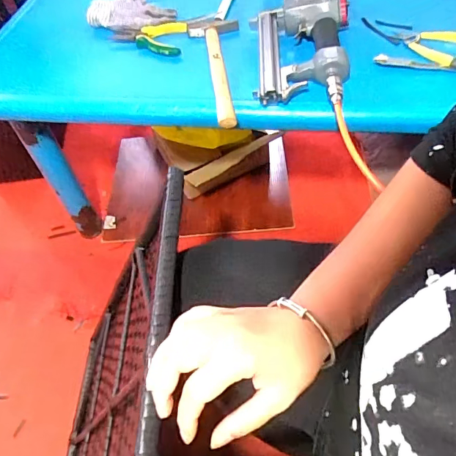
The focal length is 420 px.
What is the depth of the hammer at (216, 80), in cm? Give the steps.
Opposite edges: (220, 21), (220, 127)
Real span parallel to the image plane ≈ 17.5 cm
Span in the image = 127 - 21 = 106 px
Depth = focal length · real span / span in the image = 420 · 17.5 / 106 = 69.3 cm
